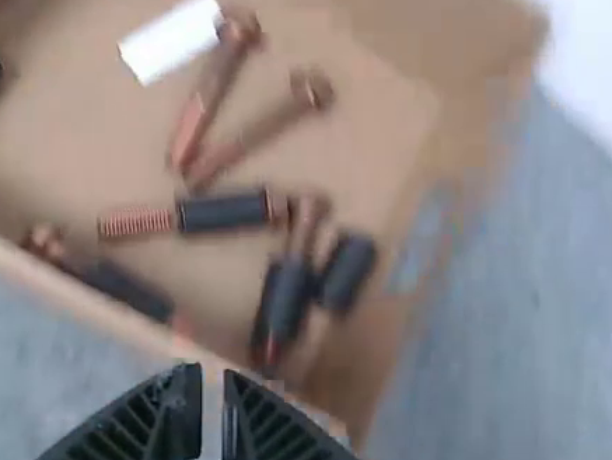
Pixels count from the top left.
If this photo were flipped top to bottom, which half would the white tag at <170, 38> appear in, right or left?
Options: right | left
left
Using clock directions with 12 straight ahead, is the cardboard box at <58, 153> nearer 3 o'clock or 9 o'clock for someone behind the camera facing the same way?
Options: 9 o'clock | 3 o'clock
9 o'clock
